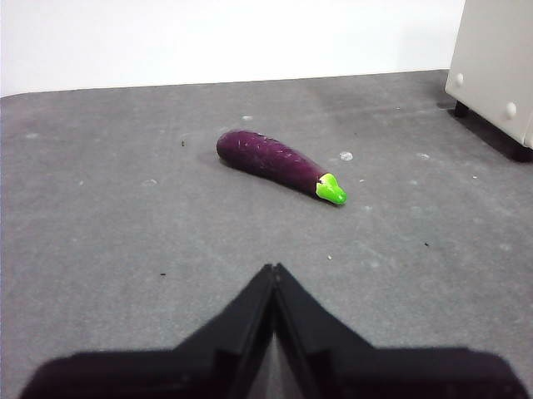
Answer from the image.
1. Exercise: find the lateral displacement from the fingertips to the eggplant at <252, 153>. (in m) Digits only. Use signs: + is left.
0.022
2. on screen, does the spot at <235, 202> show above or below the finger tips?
above
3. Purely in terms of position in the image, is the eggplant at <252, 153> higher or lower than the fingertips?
higher
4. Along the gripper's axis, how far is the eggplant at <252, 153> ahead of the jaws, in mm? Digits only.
288
